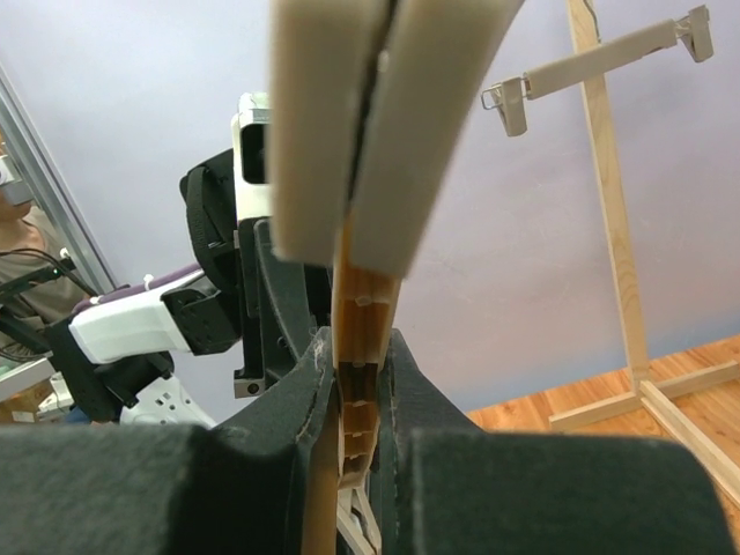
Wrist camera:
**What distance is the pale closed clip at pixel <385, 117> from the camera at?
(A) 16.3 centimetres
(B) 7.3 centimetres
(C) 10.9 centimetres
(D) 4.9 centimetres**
(B)

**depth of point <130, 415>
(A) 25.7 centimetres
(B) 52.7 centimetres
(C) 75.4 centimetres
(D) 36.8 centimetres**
(B)

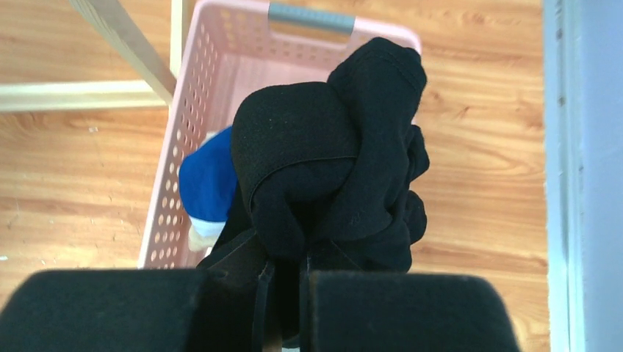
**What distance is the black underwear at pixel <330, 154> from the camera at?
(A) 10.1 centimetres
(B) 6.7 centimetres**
(A)

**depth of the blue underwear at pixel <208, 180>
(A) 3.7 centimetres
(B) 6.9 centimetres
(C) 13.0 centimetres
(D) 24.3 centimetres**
(D)

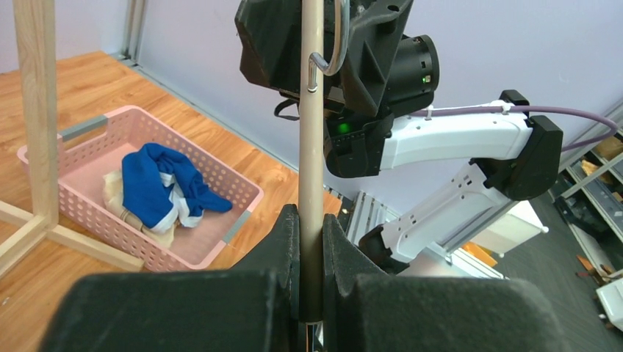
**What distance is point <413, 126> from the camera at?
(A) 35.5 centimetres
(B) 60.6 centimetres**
(A)

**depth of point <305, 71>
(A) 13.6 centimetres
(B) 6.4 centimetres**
(A)

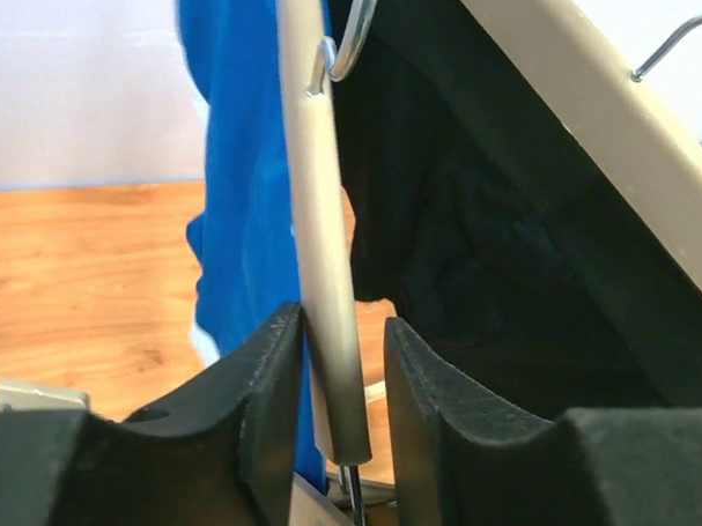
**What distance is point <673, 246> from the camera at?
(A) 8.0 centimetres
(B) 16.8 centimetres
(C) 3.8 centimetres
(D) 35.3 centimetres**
(B)

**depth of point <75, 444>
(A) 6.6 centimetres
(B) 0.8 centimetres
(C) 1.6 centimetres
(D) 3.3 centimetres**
(D)

